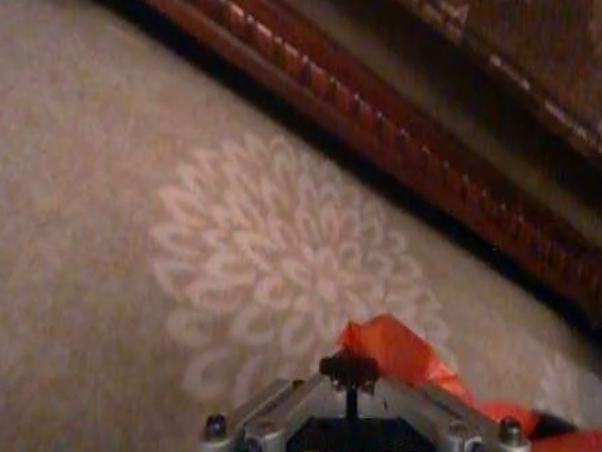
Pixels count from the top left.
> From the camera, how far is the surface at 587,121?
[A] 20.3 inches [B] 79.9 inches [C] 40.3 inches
A
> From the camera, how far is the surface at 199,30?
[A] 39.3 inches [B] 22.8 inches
B
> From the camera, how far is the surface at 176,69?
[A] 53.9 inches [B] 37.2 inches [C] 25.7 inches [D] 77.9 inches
C
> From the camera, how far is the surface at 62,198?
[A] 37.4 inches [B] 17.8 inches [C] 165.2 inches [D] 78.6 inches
B
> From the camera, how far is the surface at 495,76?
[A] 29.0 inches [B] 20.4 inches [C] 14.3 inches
B
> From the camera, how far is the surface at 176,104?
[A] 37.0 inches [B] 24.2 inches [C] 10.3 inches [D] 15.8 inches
B
